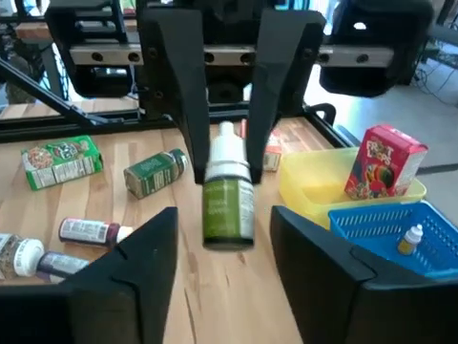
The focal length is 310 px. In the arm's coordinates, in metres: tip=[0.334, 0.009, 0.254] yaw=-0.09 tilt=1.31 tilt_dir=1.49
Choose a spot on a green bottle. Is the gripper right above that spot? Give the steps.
Green bottle: at (228, 206)
Going straight down, the gripper lands at: (230, 222)
Offset right in the picture ≈ -0.001 m
Offset up in the picture ≈ -0.004 m
Picture right, in the arm's axes = (cos(yaw), sin(yaw)) = (cos(-0.09), sin(-0.09)) = (0.996, -0.090)
Picture up, in the arm's axes = (-sin(yaw), cos(yaw)) = (0.090, 0.996)
Move = offset right × picture right + offset up × picture up = -0.001 × (0.996, -0.090) + (-0.004) × (0.090, 0.996) = (-0.001, -0.004) m
Goal = tip + move = (0.334, 0.009) + (-0.001, -0.004) = (0.333, 0.005) m
Distance to move = √((-0.001)² + (-0.004)²) = 0.004 m
Lined up (within 0.02 m)? 0.004 < 0.02, so yes
